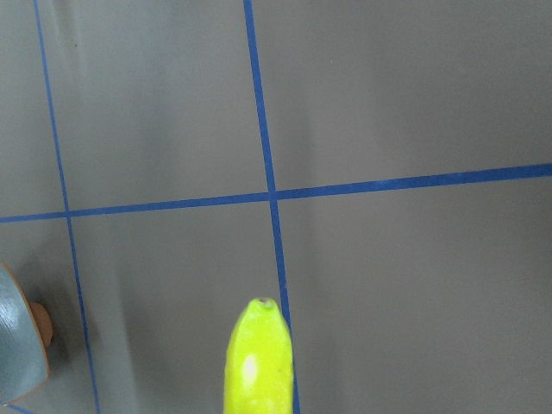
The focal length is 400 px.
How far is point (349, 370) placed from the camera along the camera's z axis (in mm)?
424

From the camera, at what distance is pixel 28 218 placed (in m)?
0.72

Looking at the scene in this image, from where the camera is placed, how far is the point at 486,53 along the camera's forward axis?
0.33 m

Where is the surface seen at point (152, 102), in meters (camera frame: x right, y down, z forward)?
(-0.164, -0.137, 0.526)

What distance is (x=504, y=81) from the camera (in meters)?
0.32

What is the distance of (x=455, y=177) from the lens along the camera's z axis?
0.35 m

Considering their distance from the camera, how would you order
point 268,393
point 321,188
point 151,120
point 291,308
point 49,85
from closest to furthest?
point 268,393
point 321,188
point 291,308
point 151,120
point 49,85

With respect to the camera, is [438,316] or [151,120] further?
[151,120]

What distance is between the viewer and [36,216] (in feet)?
2.32

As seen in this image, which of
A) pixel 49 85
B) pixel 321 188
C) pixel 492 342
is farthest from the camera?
pixel 49 85

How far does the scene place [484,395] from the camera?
35.8cm

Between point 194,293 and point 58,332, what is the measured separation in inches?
14.10

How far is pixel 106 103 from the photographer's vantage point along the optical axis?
1.878 ft

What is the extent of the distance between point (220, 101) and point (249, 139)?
6.1 centimetres

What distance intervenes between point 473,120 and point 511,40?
0.216 ft

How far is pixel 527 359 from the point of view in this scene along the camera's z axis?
337 mm

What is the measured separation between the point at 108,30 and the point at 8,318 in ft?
1.64

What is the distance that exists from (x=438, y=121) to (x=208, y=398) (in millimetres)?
451

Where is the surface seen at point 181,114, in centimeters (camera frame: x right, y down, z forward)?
(-11.9, -11.5, 50.2)

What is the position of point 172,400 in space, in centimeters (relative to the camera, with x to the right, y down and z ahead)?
(-15.1, 28.4, 57.8)

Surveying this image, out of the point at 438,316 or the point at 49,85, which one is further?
the point at 49,85

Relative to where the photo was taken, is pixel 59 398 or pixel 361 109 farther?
pixel 59 398

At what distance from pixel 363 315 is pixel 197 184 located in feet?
0.83
